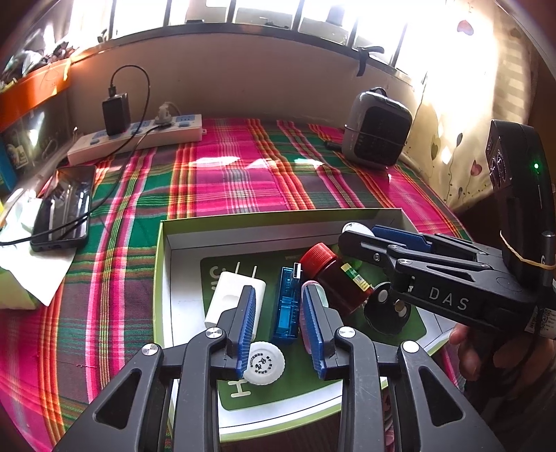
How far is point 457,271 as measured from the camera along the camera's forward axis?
0.246 ft

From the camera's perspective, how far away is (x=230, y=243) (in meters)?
0.177

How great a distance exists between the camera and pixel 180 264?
16.0cm

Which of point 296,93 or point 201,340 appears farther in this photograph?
point 296,93

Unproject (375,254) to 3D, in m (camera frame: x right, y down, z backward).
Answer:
(0.063, 0.011, -0.126)

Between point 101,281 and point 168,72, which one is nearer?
point 101,281

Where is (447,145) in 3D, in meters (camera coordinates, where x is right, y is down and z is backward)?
(0.463, -0.246, -0.406)

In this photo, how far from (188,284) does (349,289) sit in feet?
0.390

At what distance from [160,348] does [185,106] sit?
1.549ft

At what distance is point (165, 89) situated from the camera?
0.331 m

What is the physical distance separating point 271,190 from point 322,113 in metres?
0.336

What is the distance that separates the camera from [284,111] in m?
0.434

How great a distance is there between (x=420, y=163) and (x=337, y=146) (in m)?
0.337

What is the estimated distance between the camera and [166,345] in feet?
0.345

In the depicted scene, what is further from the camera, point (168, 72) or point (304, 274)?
point (168, 72)

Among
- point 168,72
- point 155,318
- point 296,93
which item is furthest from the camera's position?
point 296,93

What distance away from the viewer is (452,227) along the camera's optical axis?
29.1 centimetres

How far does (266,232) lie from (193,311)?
87 mm

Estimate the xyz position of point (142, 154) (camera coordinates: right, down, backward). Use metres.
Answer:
(-0.204, -0.125, -0.263)

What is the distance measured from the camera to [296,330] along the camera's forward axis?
125mm

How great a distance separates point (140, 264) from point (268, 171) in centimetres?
19.1

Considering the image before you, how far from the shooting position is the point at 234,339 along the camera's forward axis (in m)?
0.076

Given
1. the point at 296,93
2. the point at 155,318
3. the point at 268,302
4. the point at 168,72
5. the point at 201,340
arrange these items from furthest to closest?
the point at 296,93 > the point at 168,72 > the point at 268,302 > the point at 155,318 > the point at 201,340
